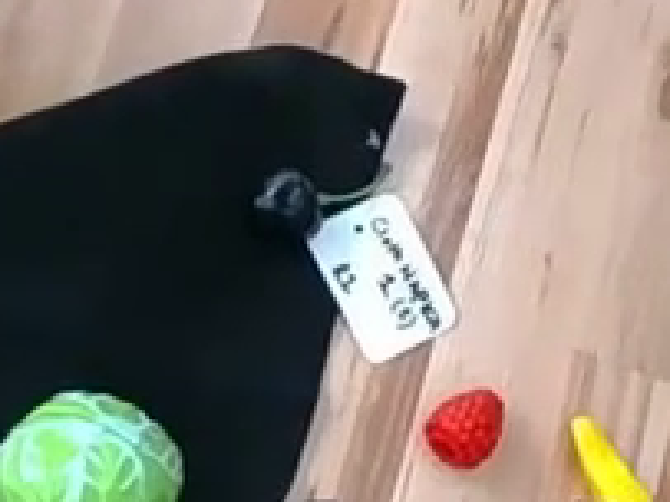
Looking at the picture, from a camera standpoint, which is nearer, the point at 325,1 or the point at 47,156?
the point at 47,156

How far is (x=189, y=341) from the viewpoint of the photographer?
13.25 inches

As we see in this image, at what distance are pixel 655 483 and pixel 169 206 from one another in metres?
0.187

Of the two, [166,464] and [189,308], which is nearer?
[166,464]

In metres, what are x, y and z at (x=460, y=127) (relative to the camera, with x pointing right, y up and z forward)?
(0.044, 0.042, 0.380)

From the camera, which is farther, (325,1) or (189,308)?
(325,1)

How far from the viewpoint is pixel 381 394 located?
0.350 m

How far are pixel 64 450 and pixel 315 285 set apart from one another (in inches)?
4.03

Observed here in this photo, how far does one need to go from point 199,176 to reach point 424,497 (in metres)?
0.126

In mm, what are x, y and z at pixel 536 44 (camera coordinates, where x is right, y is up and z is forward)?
(73, 73, 393)

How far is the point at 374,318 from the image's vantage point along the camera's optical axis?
354 mm

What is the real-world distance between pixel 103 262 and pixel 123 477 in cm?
7.6

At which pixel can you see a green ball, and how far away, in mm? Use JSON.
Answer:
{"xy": [90, 477], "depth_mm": 284}

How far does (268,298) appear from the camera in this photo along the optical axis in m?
0.347

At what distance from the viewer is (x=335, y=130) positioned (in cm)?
36.2

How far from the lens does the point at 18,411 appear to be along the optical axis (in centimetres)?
31.7

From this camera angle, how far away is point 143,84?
35.1 cm

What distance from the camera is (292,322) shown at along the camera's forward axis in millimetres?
347
